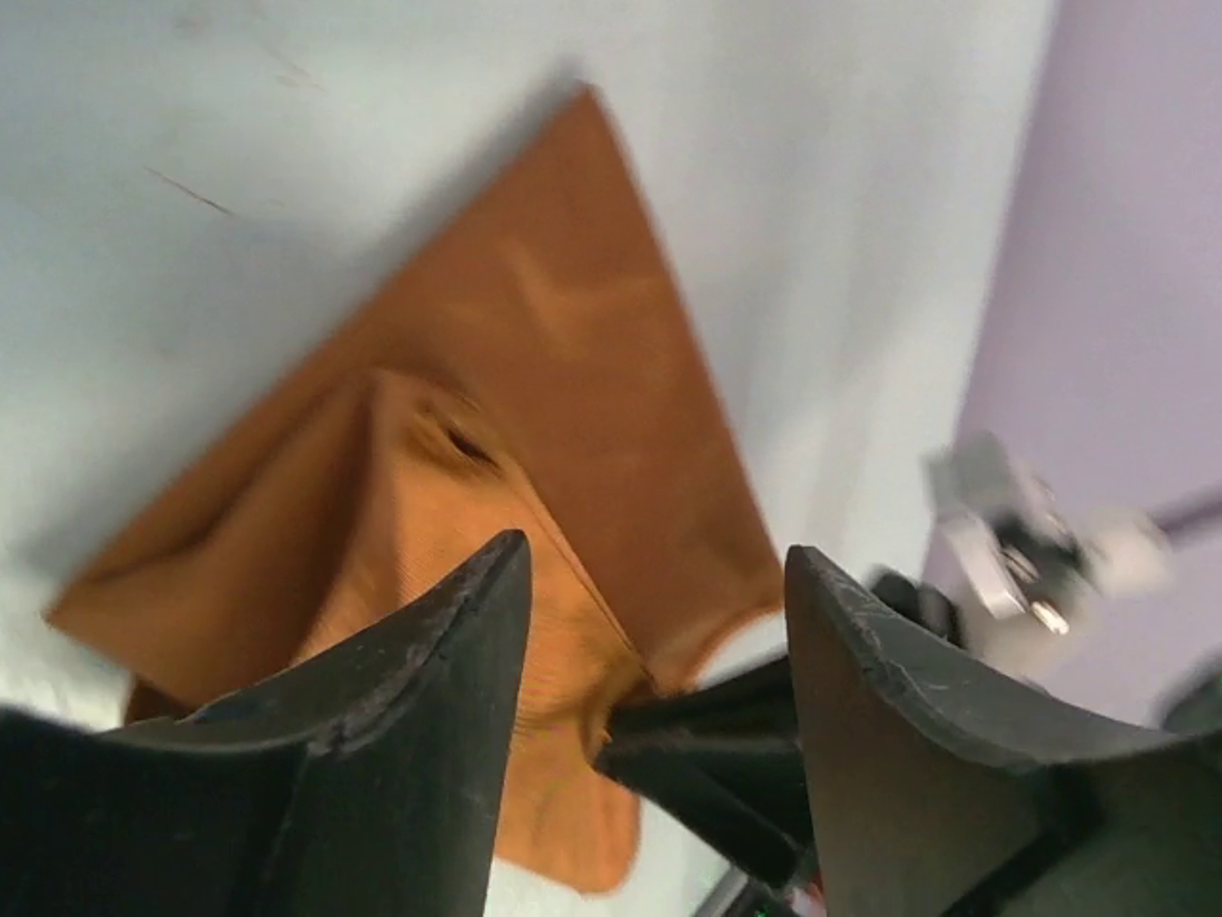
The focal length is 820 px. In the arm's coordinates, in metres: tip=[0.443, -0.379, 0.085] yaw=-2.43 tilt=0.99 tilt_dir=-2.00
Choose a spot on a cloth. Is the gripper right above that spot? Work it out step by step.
Cloth: pixel (503, 405)
Spot straight below the gripper: (441, 466)
Gap right in the image ≈ 0.028 m
Gap up in the image ≈ 0.001 m
Image right, in the arm's axes = (cos(yaw), sin(yaw)) = (cos(-2.43), sin(-2.43)) = (-0.757, -0.653)
Image up, in the arm's axes = (-sin(yaw), cos(yaw)) = (0.653, -0.757)
Move = gap right · image right + gap up · image up = 0.028 · (-0.757, -0.653) + 0.001 · (0.653, -0.757) = (-0.021, -0.019) m
Goal = tip + move = (0.443, -0.379) + (-0.021, -0.019) = (0.422, -0.398) m
Distance to move = √((-0.021)² + (-0.019)²) = 0.028 m
Lined up (within 0.02 m)? 0.028 ≥ 0.02, so no
